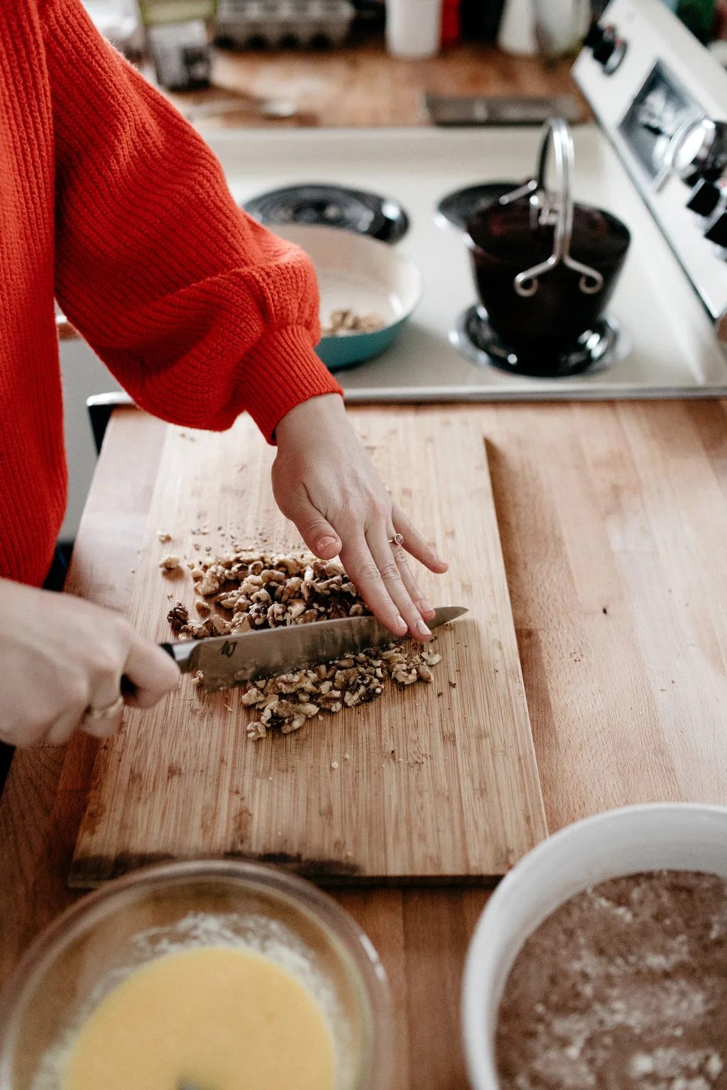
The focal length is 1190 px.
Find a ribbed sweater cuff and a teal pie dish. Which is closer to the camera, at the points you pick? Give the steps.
Ribbed sweater cuff: pixel (283, 376), depth ≈ 89.7 cm
Teal pie dish: pixel (358, 288), depth ≈ 125.1 cm
Compare the depths: 89.7 < 125.1
Closer: ribbed sweater cuff
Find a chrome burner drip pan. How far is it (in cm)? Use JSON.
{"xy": [539, 365], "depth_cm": 114.6}
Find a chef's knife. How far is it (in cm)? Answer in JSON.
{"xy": [283, 648], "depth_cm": 83.2}
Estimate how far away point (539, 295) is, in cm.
107.2
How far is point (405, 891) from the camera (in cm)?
75.5
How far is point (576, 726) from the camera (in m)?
0.84
